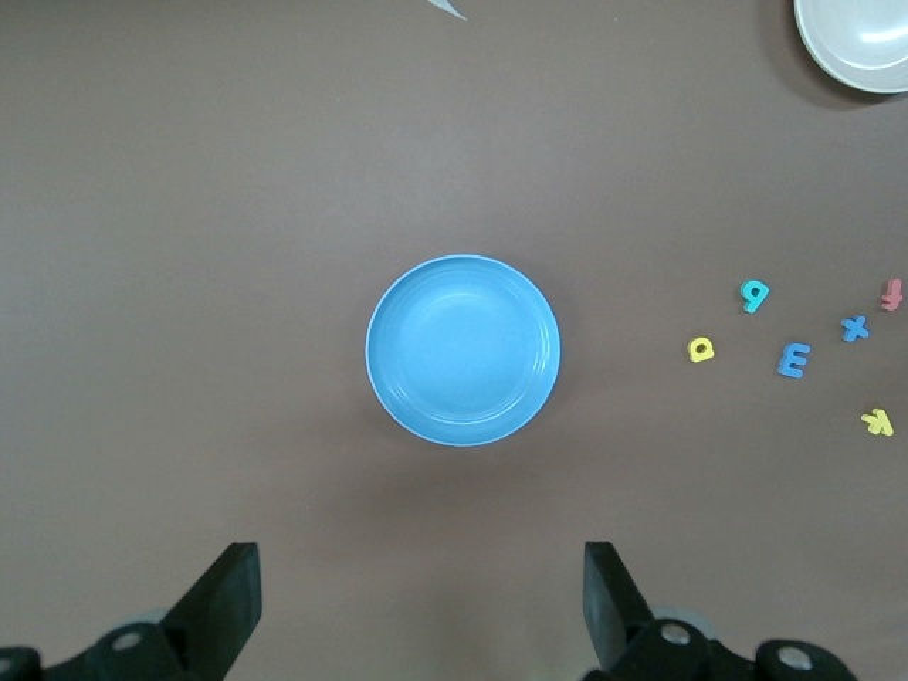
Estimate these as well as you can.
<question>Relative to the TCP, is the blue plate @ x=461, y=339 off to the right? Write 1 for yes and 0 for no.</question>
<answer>1</answer>
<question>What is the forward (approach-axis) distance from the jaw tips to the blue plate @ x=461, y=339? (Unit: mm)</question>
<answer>approximately 413mm</answer>
